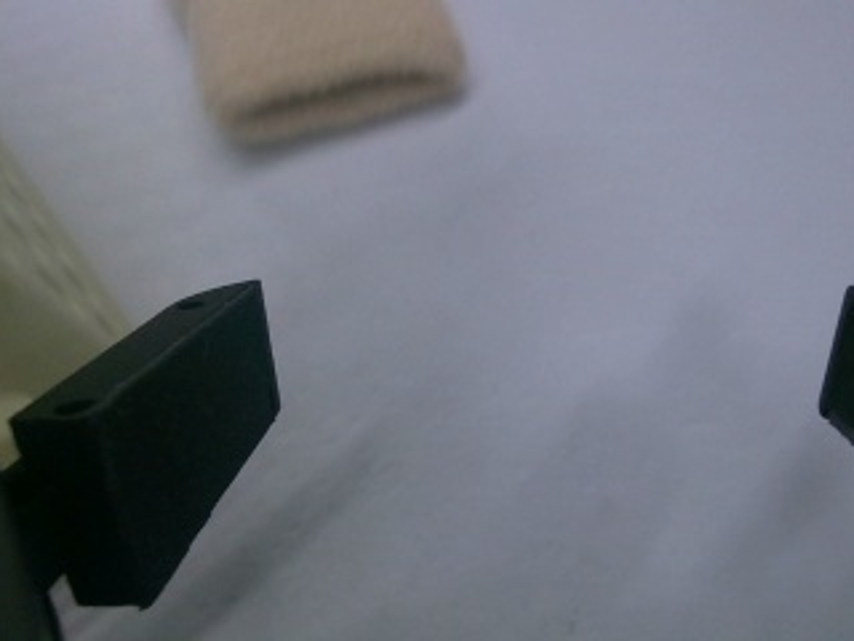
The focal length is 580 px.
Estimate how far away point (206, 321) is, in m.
0.07
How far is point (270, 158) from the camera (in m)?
0.16
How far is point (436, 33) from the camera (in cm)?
16.4
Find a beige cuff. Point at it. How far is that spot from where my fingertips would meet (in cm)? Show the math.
Where the fingertips would meet: pixel (564, 331), depth ≈ 11.2 cm
Beige cuff: pixel (326, 60), depth ≈ 15.1 cm
Ahead = object depth - fingertip depth = 15.1 - 11.2 = 3.9 cm
Right of the fingertips ≈ -5.9 cm
Down from the fingertips ≈ -7.0 cm
Straight-line distance = sqrt(ahead^2 + right^2 + down^2) = sqrt(3.9^2 + (-5.9)^2 + (-7.0)^2) = 10.0 cm
